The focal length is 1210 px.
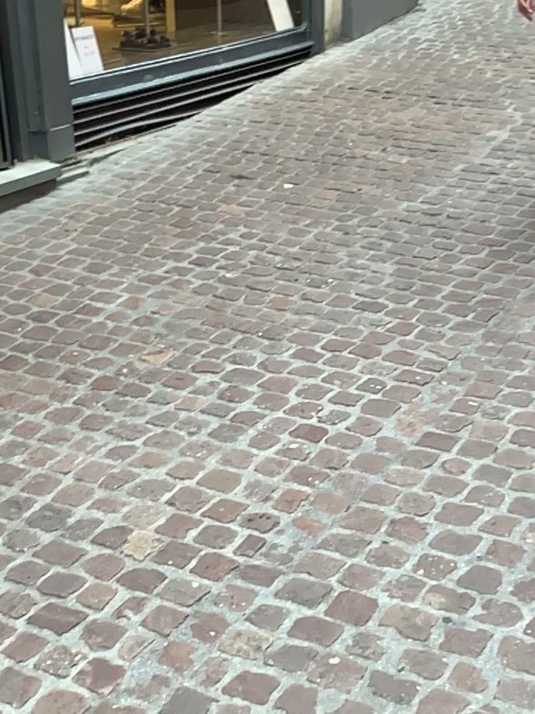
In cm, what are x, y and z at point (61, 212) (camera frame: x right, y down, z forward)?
(-84, -59, 505)

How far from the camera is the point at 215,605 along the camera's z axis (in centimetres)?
259

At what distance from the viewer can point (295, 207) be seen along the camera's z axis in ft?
16.4

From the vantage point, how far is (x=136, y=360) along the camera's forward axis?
12.2 ft

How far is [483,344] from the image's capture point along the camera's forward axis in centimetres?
373

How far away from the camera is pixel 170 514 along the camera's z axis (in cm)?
293

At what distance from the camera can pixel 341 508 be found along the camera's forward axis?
291cm

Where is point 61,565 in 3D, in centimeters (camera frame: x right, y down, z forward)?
(-47, 48, 275)

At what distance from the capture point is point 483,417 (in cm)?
329

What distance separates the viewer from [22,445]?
3.27 meters

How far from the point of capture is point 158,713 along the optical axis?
228 centimetres

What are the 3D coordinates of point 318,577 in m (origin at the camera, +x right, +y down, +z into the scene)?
(0.11, 0.49, 2.66)
